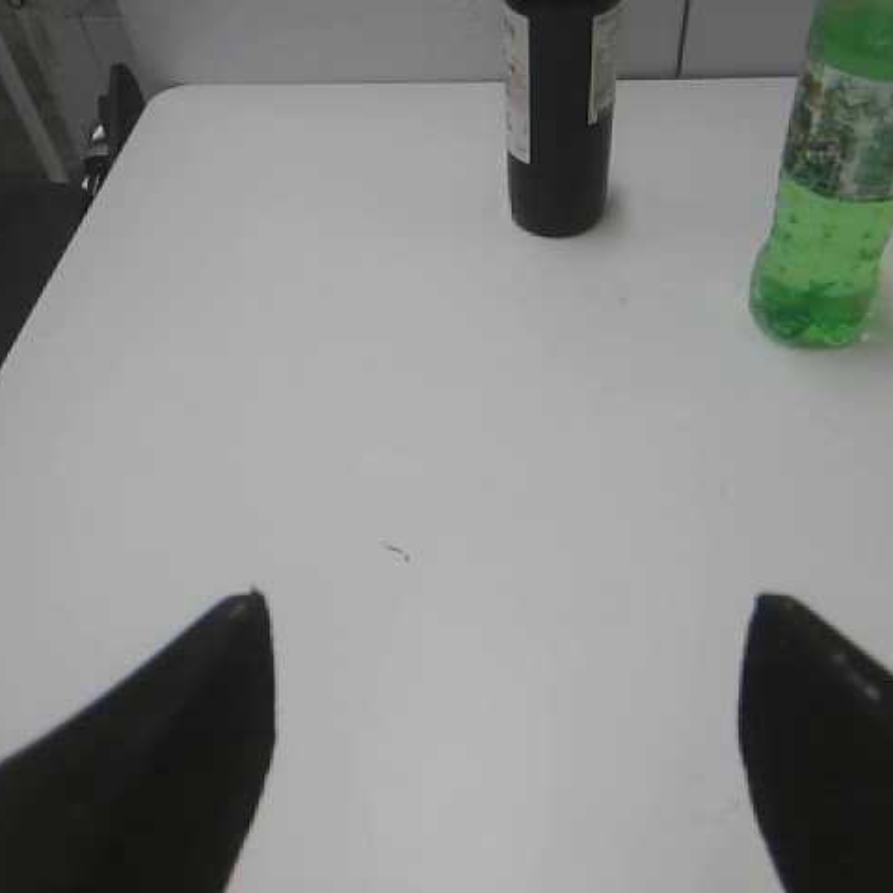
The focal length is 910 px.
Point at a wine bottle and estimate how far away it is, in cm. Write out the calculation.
Position in the image: (560, 112)
Endpoints: (505, 119), (611, 119)
Size in the image = 611 − 505 = 106 px
Physical size ≈ 5.5 cm
Distance from the camera = focal length × physical size / size in the image = 910 × 5.5 / 106 = 47.2 cm
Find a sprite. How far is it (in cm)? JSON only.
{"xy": [845, 177], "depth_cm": 38.4}
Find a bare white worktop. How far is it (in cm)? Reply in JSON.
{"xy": [447, 467], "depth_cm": 40.3}
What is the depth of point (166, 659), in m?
0.098
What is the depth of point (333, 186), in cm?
54.3
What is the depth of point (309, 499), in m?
0.392
